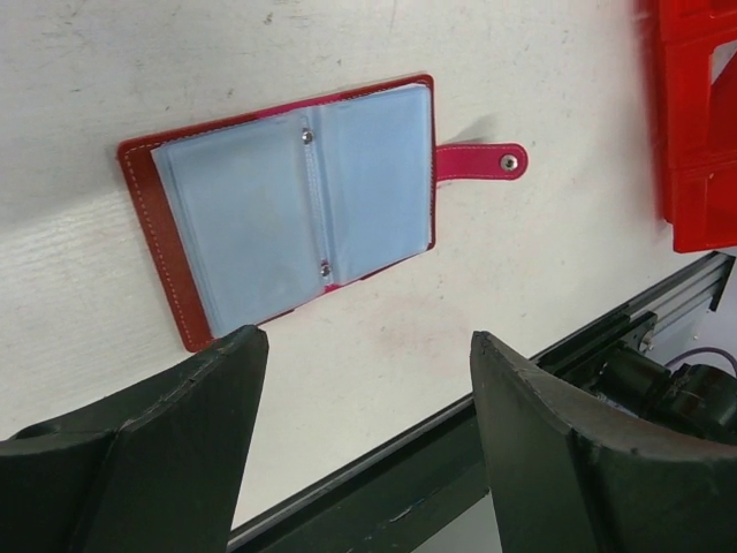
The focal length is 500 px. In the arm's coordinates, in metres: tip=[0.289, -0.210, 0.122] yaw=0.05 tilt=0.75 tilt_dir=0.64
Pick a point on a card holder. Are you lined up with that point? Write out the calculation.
Card holder: at (286, 192)
Going straight down, the gripper lands at: (229, 230)
Gap right in the image ≈ 0.030 m
Gap up in the image ≈ 0.012 m
Image right, in the arm's axes = (cos(yaw), sin(yaw)) = (cos(0.05), sin(0.05)) = (0.999, 0.050)
Image up, in the arm's axes = (-sin(yaw), cos(yaw)) = (-0.050, 0.999)
Move = gap right × image right + gap up × image up = 0.030 × (0.999, 0.050) + 0.012 × (-0.050, 0.999) = (0.029, 0.013) m
Goal = tip + move = (0.289, -0.210) + (0.029, 0.013) = (0.318, -0.197) m
Length of the move = √(0.029² + 0.013²) = 0.032 m
Lined up (within 0.02 m)? 0.032 ≥ 0.02, so no
